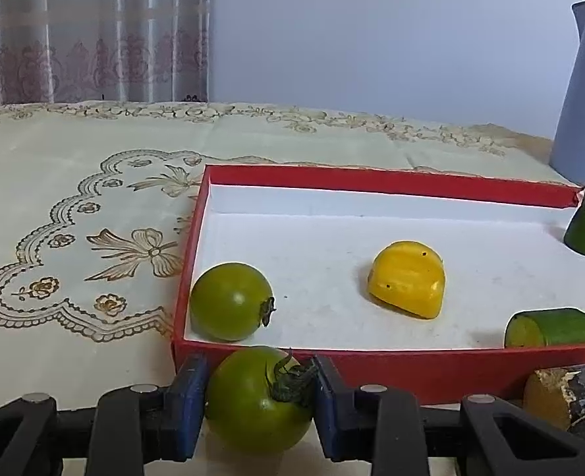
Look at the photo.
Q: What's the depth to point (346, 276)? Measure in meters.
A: The camera is 0.28 m from point (346, 276).
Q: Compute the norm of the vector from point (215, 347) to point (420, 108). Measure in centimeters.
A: roughly 116 cm
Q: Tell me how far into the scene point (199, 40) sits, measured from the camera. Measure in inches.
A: About 52 in.
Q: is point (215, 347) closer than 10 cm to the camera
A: No.
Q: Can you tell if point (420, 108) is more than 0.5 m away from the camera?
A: Yes.
